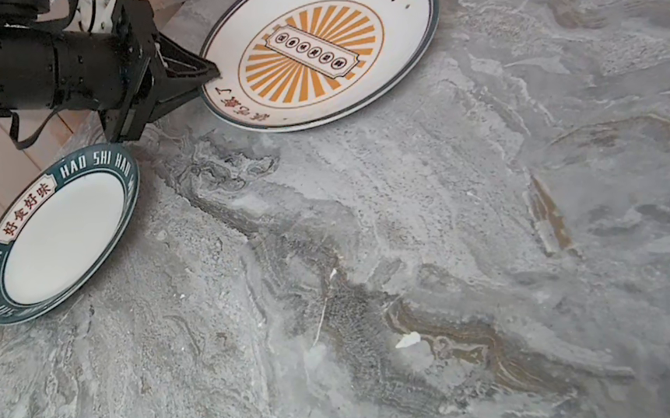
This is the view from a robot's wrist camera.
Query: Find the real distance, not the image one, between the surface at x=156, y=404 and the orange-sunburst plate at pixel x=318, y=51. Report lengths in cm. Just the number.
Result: 31.2
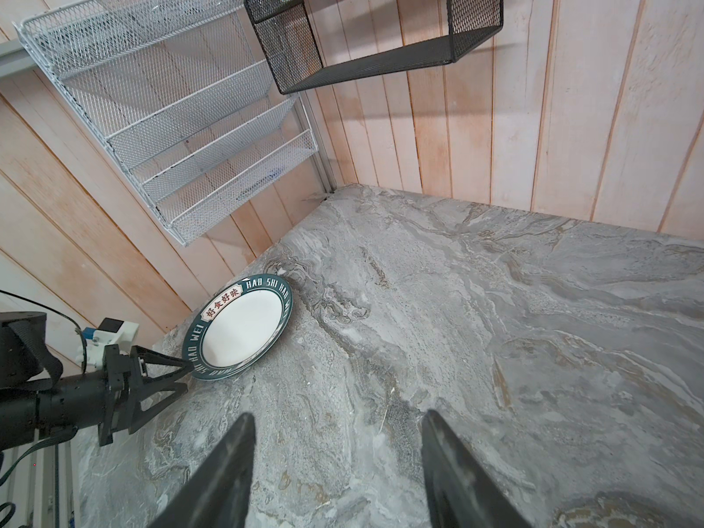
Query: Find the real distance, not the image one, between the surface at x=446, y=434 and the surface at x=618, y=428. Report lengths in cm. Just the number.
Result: 28.9
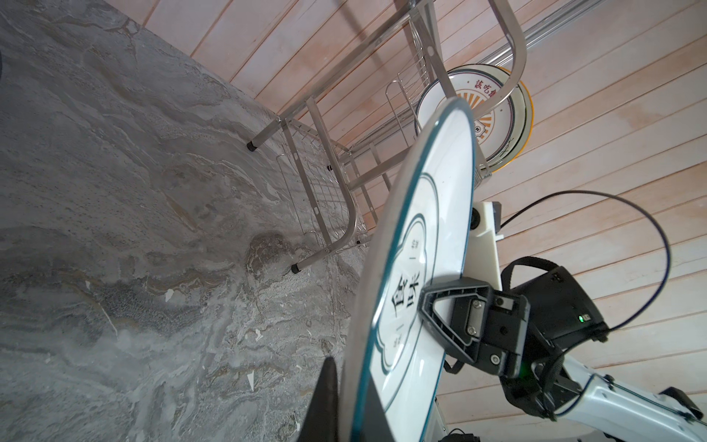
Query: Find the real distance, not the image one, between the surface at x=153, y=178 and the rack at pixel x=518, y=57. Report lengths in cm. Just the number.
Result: 43.8
